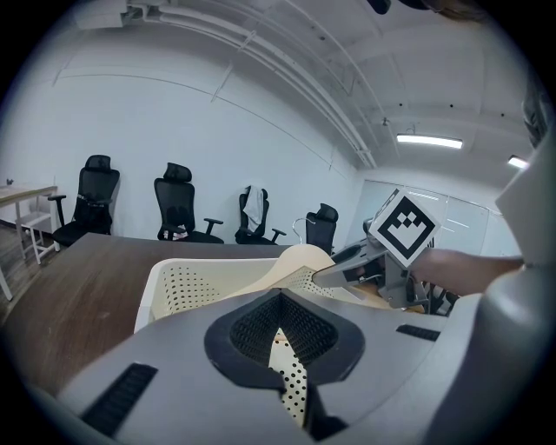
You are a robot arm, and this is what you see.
the depth at point (259, 195)? [metres] 1.79 metres.
Is point (373, 194) nearer to the camera than point (292, 215), or the other way round? Point (292, 215).
Depth estimate for point (329, 196), please. [metres] 2.76 metres.
Compute the norm of the vector from point (259, 195) to point (373, 194). [metres] 3.03 metres.
please estimate depth for point (302, 103)
[metres] 1.83 metres.
I need the actual distance from point (317, 152) to point (302, 103), not the on-screen one. [metres] 0.94 metres.
Is point (317, 152) in front of point (371, 148), as seen from the camera? (Y/N) Y.
